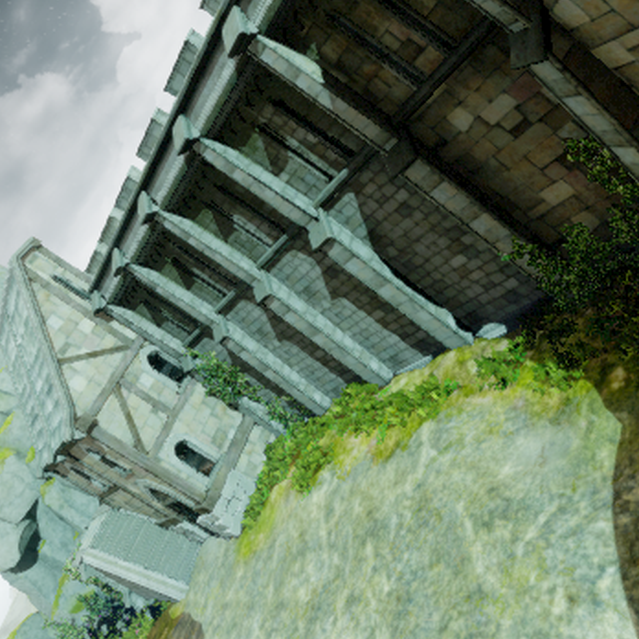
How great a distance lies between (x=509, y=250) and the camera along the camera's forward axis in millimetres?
13763

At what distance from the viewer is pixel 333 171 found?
14.7m

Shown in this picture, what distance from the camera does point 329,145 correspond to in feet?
46.1

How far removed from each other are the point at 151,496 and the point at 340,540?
11.5 m

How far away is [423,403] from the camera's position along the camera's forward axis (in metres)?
16.3

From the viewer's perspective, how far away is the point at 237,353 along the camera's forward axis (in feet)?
72.1

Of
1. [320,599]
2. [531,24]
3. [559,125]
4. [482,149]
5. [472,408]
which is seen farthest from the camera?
[320,599]

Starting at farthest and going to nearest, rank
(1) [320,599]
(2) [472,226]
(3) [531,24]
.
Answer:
(1) [320,599] > (2) [472,226] > (3) [531,24]

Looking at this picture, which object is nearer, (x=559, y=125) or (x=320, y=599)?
(x=559, y=125)

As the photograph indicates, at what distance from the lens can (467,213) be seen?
13.4m

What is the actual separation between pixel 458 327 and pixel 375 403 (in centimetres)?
367

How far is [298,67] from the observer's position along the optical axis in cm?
1210

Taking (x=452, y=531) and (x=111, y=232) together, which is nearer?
(x=452, y=531)

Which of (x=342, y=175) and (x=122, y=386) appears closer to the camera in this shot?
(x=342, y=175)

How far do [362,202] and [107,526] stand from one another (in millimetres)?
22071

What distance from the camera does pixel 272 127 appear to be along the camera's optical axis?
1419 cm

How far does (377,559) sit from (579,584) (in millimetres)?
5493

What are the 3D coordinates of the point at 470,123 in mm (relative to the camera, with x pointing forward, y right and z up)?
(12338, 3162, 4174)

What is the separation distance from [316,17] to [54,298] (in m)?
16.7

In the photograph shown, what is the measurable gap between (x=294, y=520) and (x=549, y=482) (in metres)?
10.4

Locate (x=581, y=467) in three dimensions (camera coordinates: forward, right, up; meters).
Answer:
(11.48, 4.59, -2.53)

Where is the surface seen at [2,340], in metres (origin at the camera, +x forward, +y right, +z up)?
(28.43, -15.94, -1.01)

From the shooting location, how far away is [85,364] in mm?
22825
